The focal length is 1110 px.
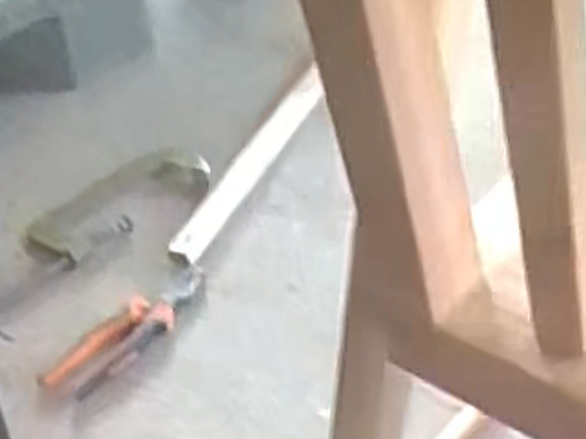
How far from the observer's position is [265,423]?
0.96 meters

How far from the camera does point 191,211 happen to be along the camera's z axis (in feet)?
3.69

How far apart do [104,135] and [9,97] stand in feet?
0.36

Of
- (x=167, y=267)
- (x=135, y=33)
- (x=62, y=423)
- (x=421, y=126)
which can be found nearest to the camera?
(x=421, y=126)

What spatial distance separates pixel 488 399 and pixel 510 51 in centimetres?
19.5

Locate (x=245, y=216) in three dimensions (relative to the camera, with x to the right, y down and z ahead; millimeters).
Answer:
(-46, -2, 1101)

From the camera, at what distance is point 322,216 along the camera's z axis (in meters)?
1.10

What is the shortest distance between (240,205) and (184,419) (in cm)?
25.0

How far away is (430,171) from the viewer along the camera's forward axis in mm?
515

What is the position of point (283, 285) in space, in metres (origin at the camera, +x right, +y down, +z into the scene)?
(-0.008, 0.063, 1.064)

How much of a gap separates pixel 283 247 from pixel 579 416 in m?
0.61

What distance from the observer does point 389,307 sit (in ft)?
1.78

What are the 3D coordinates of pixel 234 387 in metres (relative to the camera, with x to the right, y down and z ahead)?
(-0.051, 0.149, 0.987)

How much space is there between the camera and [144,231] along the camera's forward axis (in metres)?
1.12

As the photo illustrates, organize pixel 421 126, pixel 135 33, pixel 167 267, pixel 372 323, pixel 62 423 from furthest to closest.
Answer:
1. pixel 135 33
2. pixel 167 267
3. pixel 62 423
4. pixel 372 323
5. pixel 421 126

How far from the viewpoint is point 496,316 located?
1.738 ft

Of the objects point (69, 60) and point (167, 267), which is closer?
point (167, 267)

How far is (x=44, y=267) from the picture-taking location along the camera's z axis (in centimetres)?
113.5

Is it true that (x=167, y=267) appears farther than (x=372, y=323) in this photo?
Yes

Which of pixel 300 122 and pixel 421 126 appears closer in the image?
pixel 421 126

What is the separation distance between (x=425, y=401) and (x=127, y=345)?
37.7 cm

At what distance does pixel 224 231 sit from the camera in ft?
3.55

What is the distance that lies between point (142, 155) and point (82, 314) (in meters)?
0.22
